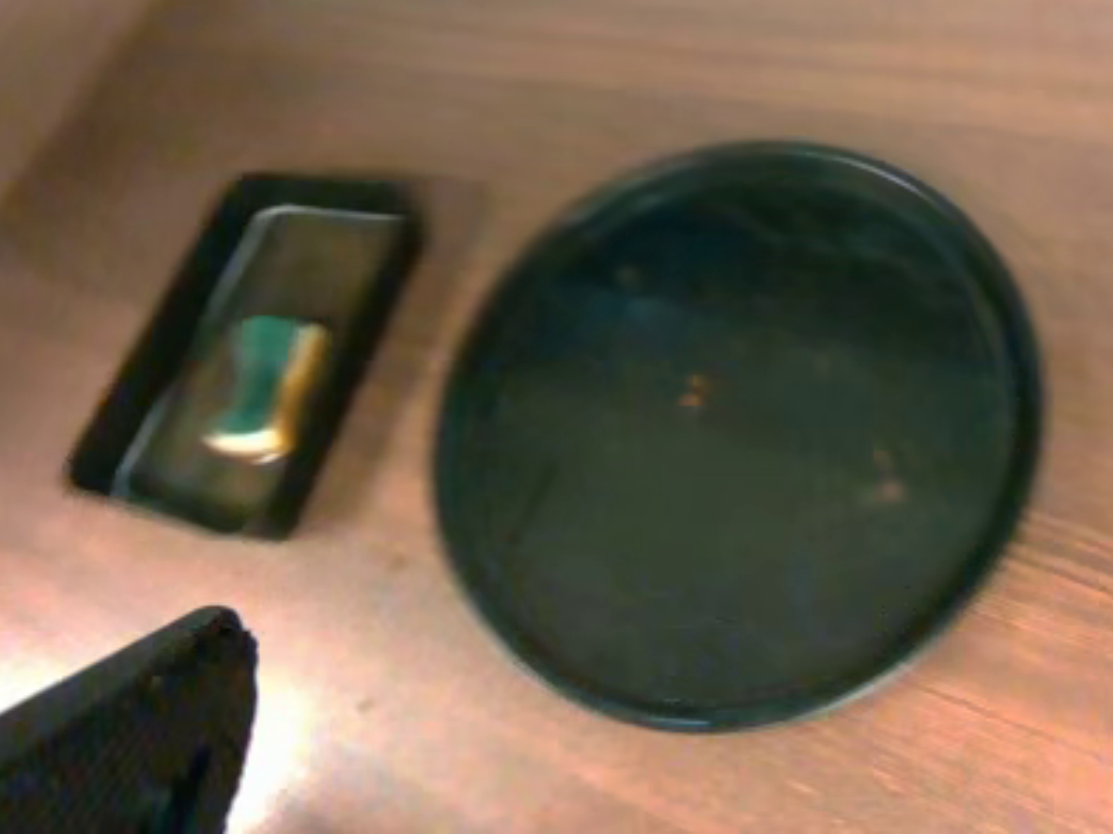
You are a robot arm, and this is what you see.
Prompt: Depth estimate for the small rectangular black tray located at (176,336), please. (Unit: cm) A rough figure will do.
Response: 70

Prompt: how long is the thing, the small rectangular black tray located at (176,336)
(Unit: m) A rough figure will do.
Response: 0.27

